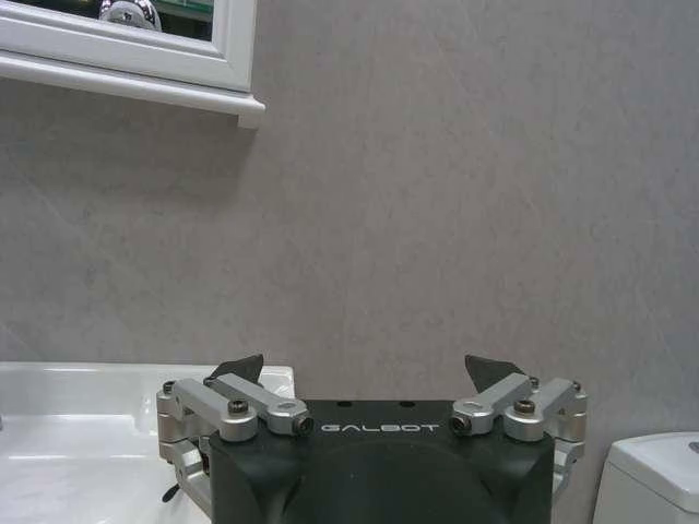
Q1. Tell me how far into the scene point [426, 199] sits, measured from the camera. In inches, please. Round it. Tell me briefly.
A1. Roughly 28 inches from the viewpoint.

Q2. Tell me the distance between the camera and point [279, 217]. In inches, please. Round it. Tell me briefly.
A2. Approximately 26 inches.

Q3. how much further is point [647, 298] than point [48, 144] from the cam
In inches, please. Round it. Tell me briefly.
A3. Looks like 12 inches.

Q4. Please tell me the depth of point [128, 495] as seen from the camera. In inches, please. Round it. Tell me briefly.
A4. Looks like 19 inches.

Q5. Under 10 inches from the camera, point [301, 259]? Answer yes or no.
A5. No.

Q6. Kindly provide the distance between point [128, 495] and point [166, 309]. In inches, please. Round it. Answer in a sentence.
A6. It's about 10 inches.

